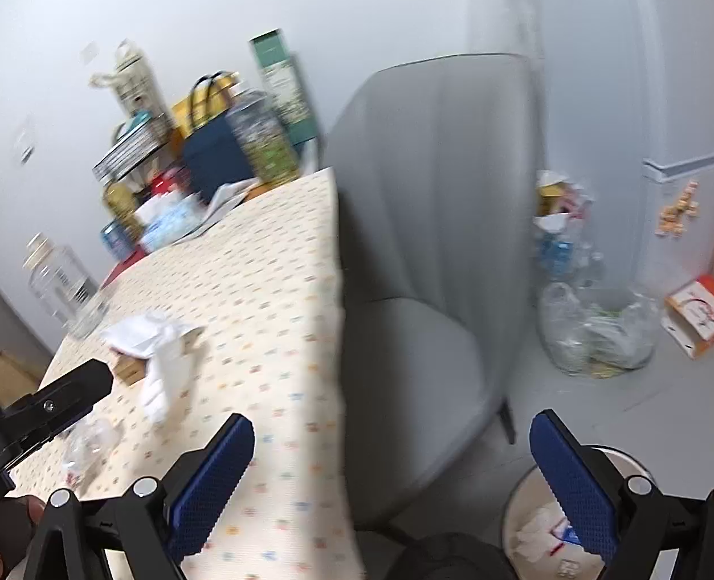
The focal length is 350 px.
So how far away from us is the spot at 289,186 in this picture? Reply in plain English. -> Its depth is about 60.9 centimeters.
Compute the depth of the round bin at 556,556 in camera coordinates. Reply in plain English. -> It's roughly 42.0 centimeters from the lens.
Let me know the depth of the grey chair at 425,242. Reply in plain English. -> I'd estimate 62.7 centimeters.
Work out how far the spot at 241,276 is from the camera's viewpoint. Reply in plain English. -> About 43.2 centimeters.
Which is farther away in this picture, the spot at 150,440 or the spot at 583,153? Reply in plain English. -> The spot at 583,153 lies farther out.
What's nearer the camera in this picture, the spot at 582,249 or the spot at 175,184? Reply in plain English. -> The spot at 175,184 is the nearer one.
Distance of the grey chair at 425,242 relative to the round bin at 556,556? Reply in plain English. -> I get 64.9 centimeters.
